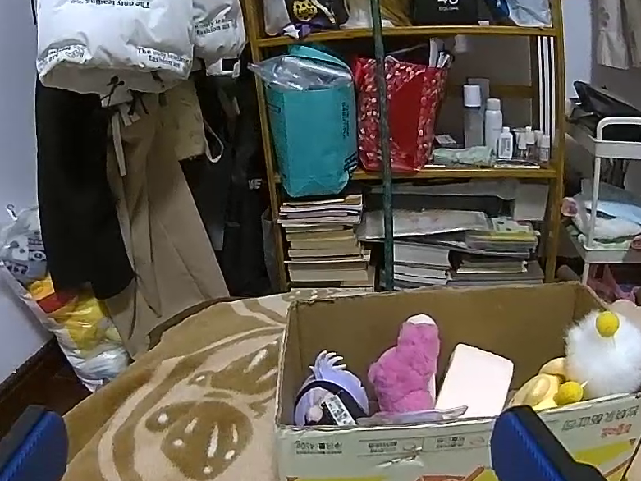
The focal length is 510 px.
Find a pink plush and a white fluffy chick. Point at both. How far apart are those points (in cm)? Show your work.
Pink plush: pixel (403, 374), depth ~ 33.9 cm
White fluffy chick: pixel (608, 356), depth ~ 26.4 cm
Offset across the image ~ 12.1 cm
Depth offset = 33.9 - 26.4 = 7.5 cm
Total distance = sqrt(offset across the image**2 + depth offset**2) = sqrt(12.1**2 + 7.5**2) = 14.2 cm
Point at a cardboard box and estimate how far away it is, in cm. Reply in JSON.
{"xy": [367, 478], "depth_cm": 27.8}
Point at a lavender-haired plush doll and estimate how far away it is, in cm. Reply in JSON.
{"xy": [330, 396], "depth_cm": 34.6}
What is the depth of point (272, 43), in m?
1.049
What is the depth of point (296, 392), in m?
0.367
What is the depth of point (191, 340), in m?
0.613
